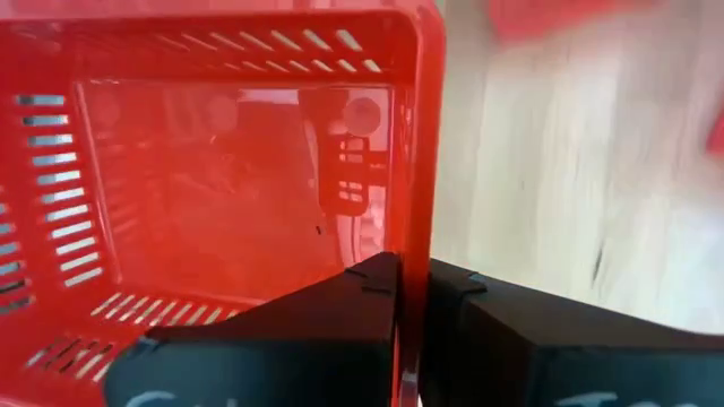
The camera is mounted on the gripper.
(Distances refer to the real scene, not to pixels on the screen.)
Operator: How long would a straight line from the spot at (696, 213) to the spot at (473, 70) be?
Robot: Roughly 20.3cm
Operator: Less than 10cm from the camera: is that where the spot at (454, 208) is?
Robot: No
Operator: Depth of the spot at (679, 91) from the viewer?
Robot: Roughly 28.4cm
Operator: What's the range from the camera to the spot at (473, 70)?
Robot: Roughly 31.6cm
